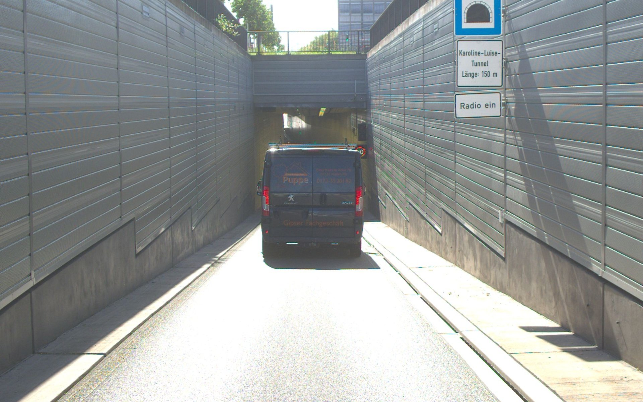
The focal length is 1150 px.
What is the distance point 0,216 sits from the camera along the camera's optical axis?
8498 millimetres

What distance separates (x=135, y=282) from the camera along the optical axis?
14.8 metres

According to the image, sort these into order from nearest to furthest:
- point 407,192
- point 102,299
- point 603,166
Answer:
point 603,166 < point 102,299 < point 407,192

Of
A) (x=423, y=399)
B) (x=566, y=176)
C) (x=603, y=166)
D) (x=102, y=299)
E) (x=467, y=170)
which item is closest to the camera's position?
(x=423, y=399)

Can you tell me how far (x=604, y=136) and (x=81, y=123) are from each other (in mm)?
5129

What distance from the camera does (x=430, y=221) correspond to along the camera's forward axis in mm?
26038

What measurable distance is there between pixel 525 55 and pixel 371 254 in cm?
1005

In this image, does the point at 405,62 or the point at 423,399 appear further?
the point at 405,62

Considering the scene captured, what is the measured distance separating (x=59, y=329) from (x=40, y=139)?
5.96 feet

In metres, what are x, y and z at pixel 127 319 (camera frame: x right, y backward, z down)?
(-2.06, -12.32, 1.30)

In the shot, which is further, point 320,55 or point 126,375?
point 320,55

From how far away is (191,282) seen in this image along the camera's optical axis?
55.2 feet

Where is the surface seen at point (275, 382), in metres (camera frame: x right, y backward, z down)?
(-0.33, -8.76, 1.41)

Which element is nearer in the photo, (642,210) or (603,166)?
(642,210)

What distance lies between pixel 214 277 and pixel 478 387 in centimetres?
966

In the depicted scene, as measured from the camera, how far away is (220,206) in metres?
27.4

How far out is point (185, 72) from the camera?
20.6 m

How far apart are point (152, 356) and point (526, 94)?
6.11 m

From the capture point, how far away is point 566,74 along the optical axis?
1148 cm

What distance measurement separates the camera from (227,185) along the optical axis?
97.5 feet

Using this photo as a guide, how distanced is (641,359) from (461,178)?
1138 cm

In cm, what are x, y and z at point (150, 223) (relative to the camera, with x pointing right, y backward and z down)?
(-239, -1624, 37)

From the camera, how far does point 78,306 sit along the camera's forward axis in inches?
447
